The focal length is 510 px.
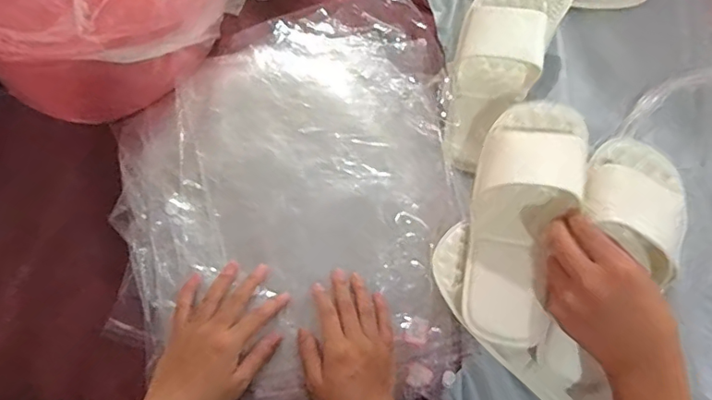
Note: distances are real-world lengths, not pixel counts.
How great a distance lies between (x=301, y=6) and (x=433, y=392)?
1.595 ft

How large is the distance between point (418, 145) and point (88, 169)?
36.5cm

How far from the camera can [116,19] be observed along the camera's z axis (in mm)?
479

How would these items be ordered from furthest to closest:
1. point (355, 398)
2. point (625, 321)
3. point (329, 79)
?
point (329, 79) > point (355, 398) > point (625, 321)

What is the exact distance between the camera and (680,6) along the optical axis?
2.227 feet

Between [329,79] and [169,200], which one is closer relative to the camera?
[169,200]

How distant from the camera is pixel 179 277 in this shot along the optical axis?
1.706 ft

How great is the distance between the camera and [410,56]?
61.5cm

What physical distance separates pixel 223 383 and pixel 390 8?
18.92 inches

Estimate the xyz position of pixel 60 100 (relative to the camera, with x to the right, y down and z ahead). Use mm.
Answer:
(-313, -106, 553)

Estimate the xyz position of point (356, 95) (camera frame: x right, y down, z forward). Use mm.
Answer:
(1, -123, 608)

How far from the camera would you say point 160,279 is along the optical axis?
0.52m

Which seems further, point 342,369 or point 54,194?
point 54,194

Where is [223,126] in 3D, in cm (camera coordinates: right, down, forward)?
(-14.7, -8.2, 57.5)

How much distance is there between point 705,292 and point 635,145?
0.580ft

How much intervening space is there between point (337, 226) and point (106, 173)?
0.26 m

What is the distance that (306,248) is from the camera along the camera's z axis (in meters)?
0.55

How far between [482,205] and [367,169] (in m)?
0.14

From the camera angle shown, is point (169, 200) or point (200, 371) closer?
point (200, 371)

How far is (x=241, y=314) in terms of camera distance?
1.620 feet

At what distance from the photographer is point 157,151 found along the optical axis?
56.8 cm

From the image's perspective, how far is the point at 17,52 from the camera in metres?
0.49

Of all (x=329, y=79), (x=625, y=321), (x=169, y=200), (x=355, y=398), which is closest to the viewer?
(x=625, y=321)
